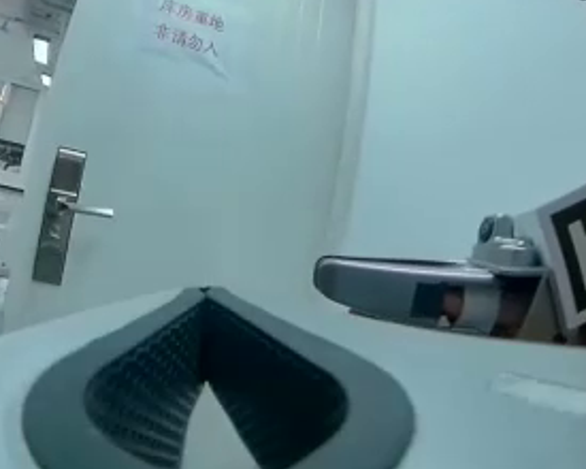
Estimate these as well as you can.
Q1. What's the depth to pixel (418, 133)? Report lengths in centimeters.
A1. about 87.9 centimeters

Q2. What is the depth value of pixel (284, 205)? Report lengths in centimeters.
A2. about 98.0 centimeters

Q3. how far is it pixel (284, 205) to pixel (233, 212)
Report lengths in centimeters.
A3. about 16.8 centimeters

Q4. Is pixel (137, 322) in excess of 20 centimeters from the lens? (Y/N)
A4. N

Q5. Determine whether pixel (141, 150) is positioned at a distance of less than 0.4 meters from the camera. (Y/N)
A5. N

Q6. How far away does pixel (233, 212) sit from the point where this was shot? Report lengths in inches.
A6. about 34.9 inches

